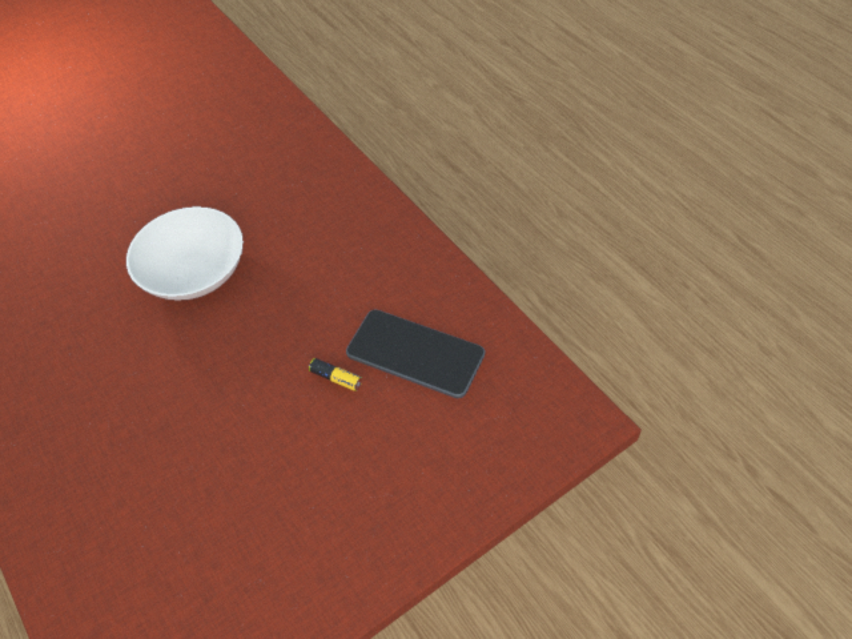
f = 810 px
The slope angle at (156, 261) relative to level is 39°.
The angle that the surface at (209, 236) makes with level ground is 41°.
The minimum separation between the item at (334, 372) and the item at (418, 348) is 2 centimetres.
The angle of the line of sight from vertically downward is 36°.
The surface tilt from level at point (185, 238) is 39°.
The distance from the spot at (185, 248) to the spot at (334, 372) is 31 centimetres.
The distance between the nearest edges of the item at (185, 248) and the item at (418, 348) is 18 centimetres.
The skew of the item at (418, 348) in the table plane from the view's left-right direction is 25°.
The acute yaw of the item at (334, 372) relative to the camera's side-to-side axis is 27°.
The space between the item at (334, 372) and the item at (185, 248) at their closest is 16 centimetres.
